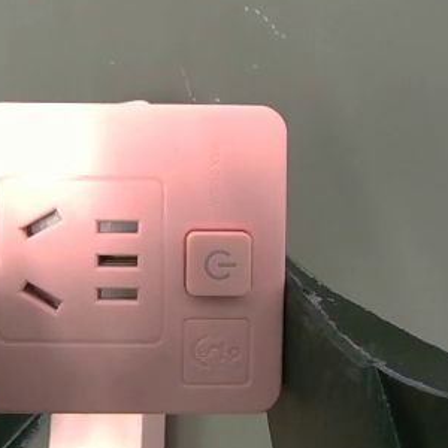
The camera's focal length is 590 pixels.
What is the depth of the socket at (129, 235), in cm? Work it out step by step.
Actual size ≈ 5.8 cm
Edges: (129, 105), (129, 412)
Apparent size = 412 − 105 = 307 px
Depth = focal length × actual size ÷ apparent size = 590 × 5.8 ÷ 307 = 11.1 cm
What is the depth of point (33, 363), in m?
0.11
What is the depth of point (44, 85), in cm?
33.5
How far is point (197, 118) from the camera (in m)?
0.11
